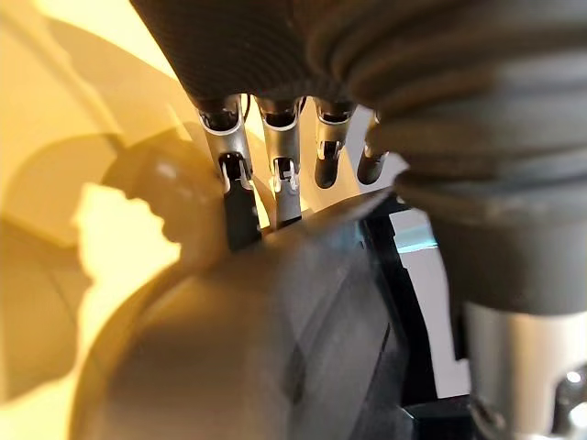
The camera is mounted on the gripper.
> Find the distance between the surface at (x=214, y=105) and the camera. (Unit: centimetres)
about 8.8 cm
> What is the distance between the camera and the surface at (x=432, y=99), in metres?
about 0.045 m
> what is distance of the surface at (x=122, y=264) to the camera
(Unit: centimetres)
about 9.5 cm
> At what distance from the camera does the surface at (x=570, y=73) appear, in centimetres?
about 3.6 cm
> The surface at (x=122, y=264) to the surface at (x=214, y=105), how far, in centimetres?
about 6.2 cm
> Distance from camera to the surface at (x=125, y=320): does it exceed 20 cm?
no
